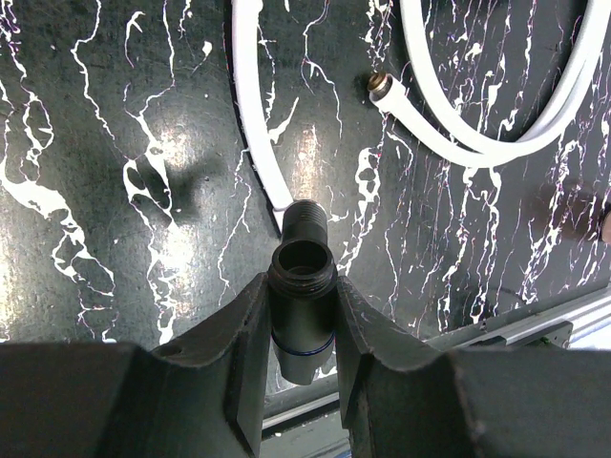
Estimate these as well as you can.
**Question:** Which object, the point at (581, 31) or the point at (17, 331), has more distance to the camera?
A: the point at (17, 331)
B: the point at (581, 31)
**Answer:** B

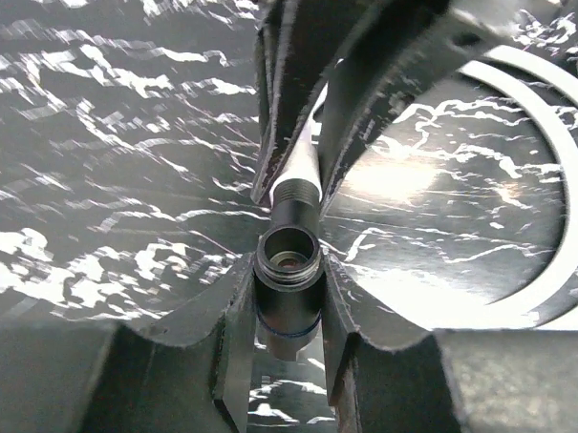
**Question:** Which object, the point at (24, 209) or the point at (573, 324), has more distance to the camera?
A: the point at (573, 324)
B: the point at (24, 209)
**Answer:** B

